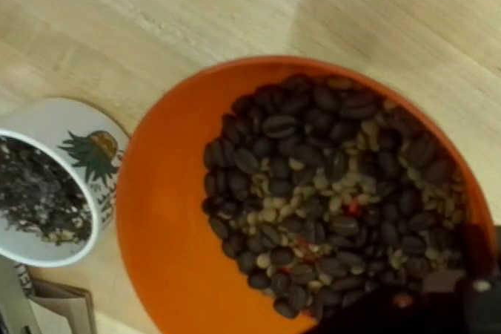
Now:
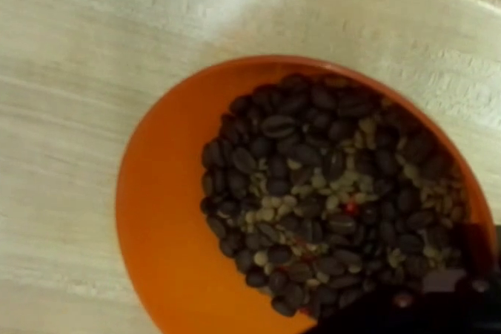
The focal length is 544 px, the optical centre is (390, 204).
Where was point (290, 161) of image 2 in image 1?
moved
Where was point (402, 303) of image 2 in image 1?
on the gripper
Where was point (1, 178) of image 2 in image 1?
out of view
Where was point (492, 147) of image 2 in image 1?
out of view
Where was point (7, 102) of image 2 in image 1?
out of view
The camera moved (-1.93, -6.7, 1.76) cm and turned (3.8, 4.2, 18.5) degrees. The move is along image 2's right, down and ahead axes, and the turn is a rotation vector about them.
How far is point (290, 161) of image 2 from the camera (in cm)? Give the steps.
Match in image 1: it moved, so can't triangulate
Estimated depth: about 19.1 cm
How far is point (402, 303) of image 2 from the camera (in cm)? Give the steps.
Match in image 1: it moves with the camera, so can't triangulate
Estimated depth: about 11.7 cm
